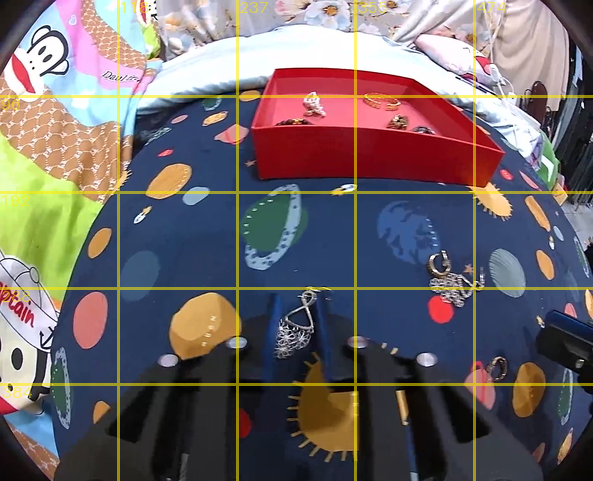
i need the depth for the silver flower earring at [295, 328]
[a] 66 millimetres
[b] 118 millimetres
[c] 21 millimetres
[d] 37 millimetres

[b]

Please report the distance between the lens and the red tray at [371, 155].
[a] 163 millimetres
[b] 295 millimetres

[a]

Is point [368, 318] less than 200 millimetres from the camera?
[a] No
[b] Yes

[b]

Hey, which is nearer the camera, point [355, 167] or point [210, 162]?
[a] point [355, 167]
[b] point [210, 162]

[a]

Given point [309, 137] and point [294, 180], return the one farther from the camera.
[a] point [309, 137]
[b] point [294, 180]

[b]

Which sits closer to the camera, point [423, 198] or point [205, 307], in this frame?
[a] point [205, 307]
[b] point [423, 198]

[a]

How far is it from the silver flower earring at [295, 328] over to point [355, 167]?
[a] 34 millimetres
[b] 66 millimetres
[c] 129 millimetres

[c]

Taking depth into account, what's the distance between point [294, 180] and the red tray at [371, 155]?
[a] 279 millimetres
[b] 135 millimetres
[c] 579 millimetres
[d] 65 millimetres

[d]

